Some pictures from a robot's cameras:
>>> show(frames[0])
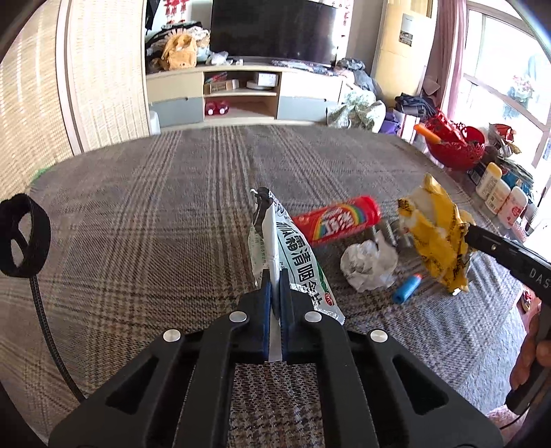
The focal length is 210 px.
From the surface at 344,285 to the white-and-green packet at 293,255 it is 2.8 inches.
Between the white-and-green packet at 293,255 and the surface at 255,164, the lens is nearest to the white-and-green packet at 293,255.
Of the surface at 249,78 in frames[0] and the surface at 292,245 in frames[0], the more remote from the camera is the surface at 249,78 in frames[0].
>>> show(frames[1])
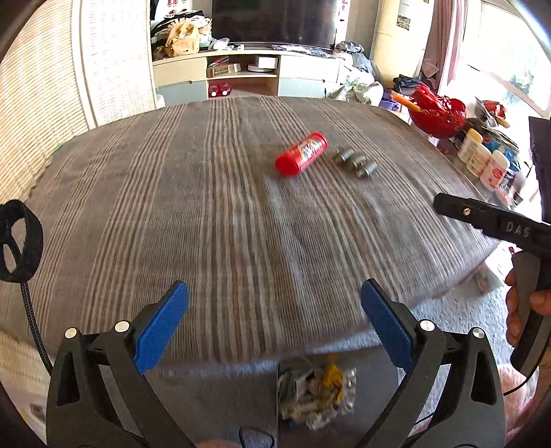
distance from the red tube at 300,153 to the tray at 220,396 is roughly 20.4 inches
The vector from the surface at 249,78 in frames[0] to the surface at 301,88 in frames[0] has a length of 14.6 inches.
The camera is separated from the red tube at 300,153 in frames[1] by 9.7 inches.
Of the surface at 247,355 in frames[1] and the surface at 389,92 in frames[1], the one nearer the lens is the surface at 247,355 in frames[1].
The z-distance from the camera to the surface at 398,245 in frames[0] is 8.4 inches.
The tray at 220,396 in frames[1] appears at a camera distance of 13.9 inches.
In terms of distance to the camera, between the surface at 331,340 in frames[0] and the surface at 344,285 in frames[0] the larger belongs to the surface at 344,285 in frames[0].
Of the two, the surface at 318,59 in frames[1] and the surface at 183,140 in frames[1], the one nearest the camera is the surface at 183,140 in frames[1].
